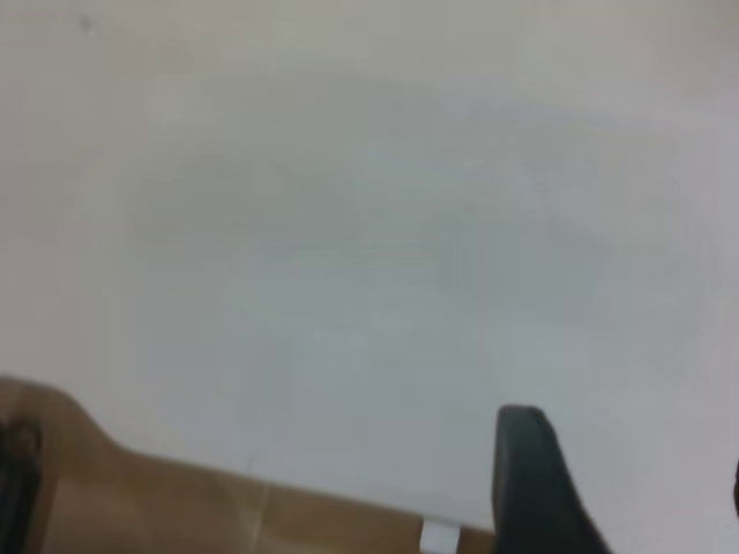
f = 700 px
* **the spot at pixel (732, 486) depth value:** 16 inches
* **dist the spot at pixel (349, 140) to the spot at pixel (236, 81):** 4 inches
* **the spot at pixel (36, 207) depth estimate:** 18 inches
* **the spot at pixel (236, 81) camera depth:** 19 inches
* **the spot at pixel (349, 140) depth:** 19 inches
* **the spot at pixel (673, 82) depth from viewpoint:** 19 inches
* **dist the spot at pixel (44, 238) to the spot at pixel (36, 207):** 1 inch
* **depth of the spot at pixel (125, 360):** 17 inches
